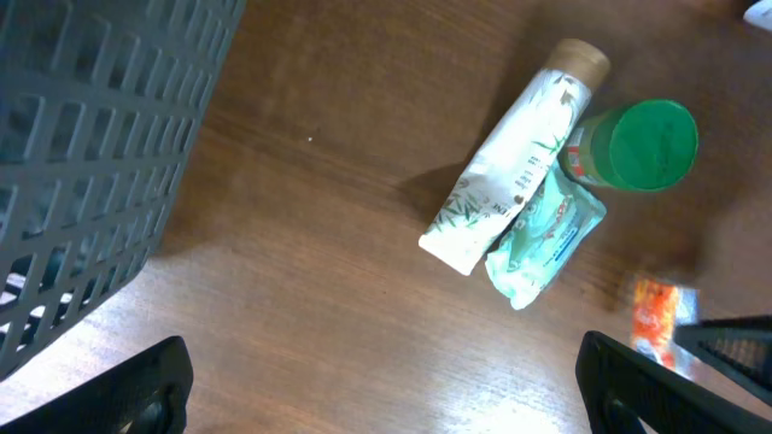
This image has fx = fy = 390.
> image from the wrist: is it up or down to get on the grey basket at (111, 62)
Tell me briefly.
Up, in the camera frame.
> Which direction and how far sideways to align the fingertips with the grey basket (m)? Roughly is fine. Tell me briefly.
Close to 0.12 m to the left.
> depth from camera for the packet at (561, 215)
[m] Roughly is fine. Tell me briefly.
That's 0.32 m.
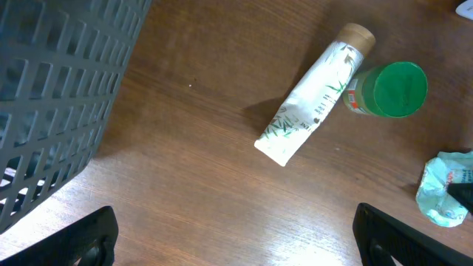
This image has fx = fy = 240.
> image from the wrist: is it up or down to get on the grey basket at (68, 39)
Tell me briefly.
Up, in the camera frame.
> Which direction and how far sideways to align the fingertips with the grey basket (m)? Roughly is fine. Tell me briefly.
Close to 0.13 m to the left.
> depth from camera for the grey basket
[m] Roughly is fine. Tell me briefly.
That's 0.18 m.
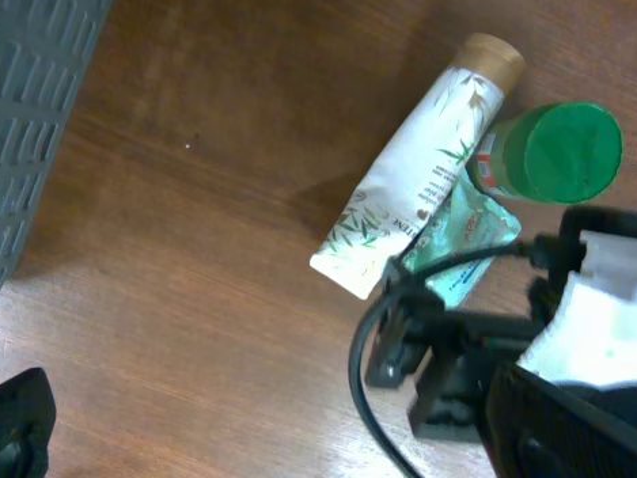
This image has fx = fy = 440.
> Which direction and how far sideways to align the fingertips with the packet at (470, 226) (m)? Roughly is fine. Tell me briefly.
Close to 0.15 m to the right.
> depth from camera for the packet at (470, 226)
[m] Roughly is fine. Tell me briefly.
That's 0.33 m.
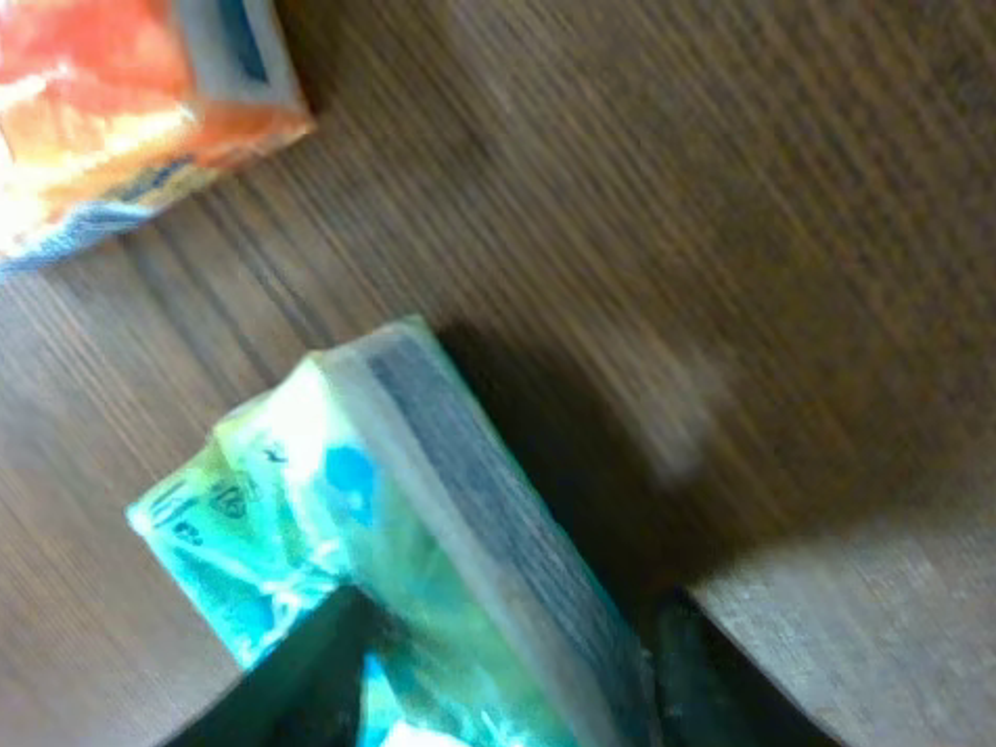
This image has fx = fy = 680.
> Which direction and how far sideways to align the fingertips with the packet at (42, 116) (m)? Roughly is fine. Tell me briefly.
Close to 0.06 m to the left.
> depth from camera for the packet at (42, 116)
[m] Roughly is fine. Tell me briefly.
That's 0.08 m.
